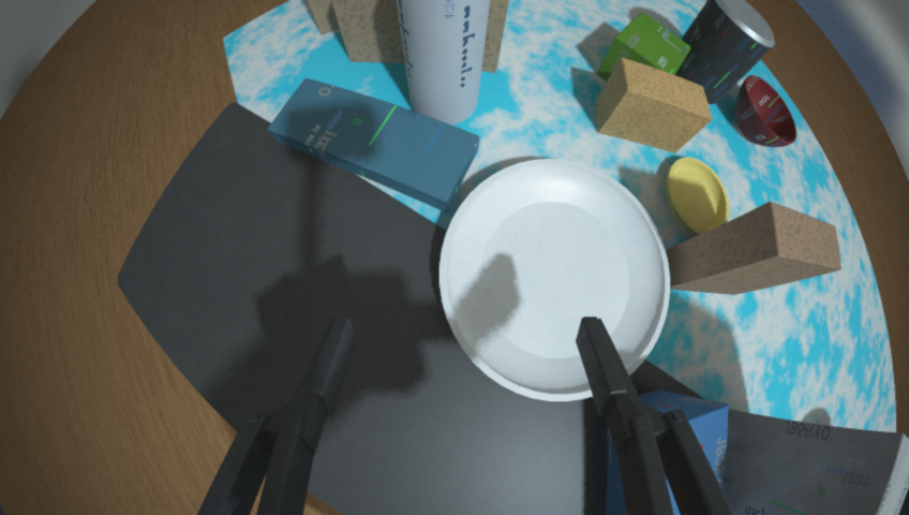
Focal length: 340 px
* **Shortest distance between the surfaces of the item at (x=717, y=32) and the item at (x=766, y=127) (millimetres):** 7
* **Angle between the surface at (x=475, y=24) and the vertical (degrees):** 0
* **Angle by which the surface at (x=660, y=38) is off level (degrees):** 0
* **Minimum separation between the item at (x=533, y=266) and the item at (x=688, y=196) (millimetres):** 37
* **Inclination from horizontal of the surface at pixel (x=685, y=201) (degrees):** 0
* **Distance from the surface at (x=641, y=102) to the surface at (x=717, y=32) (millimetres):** 128
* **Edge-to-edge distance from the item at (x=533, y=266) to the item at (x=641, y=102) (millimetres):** 50
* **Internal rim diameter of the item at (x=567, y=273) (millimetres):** 150
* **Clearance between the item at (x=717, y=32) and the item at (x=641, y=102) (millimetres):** 56
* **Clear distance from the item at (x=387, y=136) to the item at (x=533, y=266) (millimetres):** 9
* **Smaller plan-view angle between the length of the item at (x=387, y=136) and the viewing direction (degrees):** 70
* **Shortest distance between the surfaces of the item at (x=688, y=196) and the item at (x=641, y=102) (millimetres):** 10
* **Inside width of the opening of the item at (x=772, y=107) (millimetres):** 81
